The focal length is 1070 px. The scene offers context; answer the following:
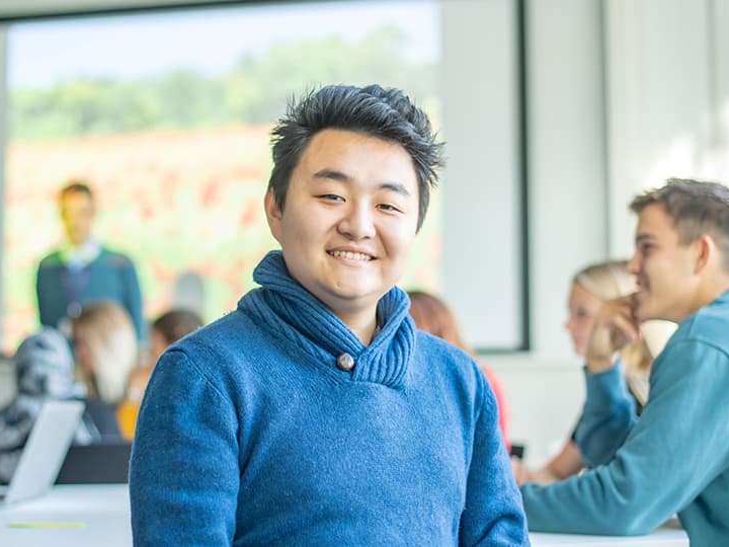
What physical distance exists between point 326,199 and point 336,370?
211mm

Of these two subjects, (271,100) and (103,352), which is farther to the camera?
(271,100)

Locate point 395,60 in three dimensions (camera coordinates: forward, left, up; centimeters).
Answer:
(497, -14, 99)

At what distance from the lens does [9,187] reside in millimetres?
5182

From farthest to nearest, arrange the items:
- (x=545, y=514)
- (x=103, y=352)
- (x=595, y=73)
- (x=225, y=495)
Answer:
(x=595, y=73), (x=103, y=352), (x=545, y=514), (x=225, y=495)

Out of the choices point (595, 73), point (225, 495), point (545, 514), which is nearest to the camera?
point (225, 495)

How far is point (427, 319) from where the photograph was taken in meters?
2.72

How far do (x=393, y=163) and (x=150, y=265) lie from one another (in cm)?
386

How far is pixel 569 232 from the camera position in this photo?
4.71m

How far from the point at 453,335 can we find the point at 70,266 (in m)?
2.84

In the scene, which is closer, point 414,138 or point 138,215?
point 414,138

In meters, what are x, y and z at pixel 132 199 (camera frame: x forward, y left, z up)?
(5.10, 1.12, 0.36)

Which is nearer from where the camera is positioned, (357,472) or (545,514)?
(357,472)

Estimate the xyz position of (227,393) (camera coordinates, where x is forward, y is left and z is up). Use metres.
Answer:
(1.23, 0.16, -0.14)

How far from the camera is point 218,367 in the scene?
1242 mm

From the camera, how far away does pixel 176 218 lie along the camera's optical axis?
16.7 ft

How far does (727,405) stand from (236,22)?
12.3ft

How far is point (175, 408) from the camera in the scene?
3.98ft

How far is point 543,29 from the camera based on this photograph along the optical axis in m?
4.79

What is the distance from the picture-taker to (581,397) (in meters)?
4.63

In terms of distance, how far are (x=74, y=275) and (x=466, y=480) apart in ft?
12.9

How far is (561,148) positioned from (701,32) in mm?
758

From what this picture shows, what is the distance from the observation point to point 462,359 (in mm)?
1465
